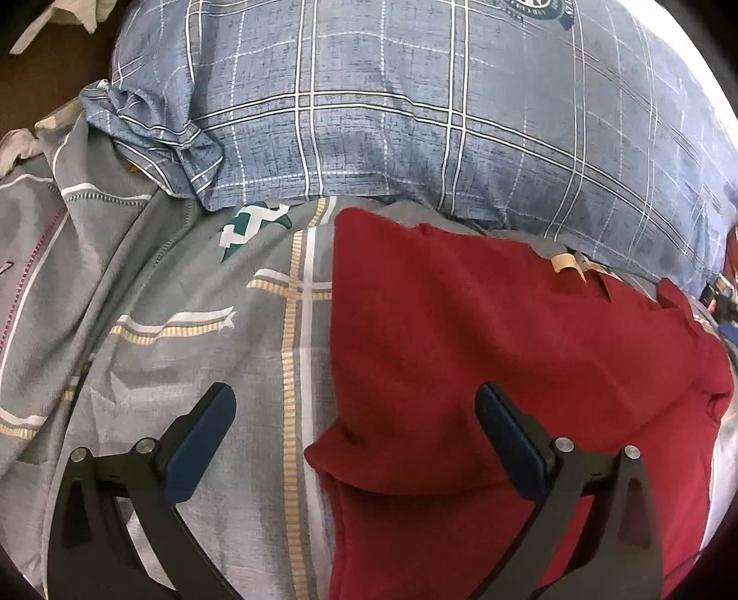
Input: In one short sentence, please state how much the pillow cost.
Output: The price of the pillow cannot be determined from the photograph.
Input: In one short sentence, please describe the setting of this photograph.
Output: The setting appears to be a bed covered with a patterned sheet.
Input: Distance, the large blue plaid pillow at (415,106) to the grey patterned bedsheet at (184,323), in mm? Answer in a sentence.
Output: In the real scene, the large blue plaid pillow at (415,106) and the grey patterned bedsheet at (184,323) are separated by 264 mm, point to point.
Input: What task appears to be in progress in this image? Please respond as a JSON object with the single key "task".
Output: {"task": "folding or handling a garment"}
